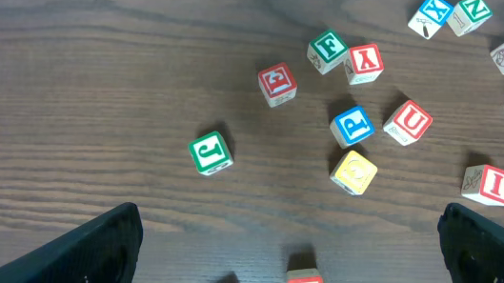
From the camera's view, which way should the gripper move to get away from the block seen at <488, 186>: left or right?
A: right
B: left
B
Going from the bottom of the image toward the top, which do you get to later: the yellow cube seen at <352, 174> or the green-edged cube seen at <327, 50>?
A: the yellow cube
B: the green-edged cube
B
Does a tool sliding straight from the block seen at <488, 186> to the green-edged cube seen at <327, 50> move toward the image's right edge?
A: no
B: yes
A
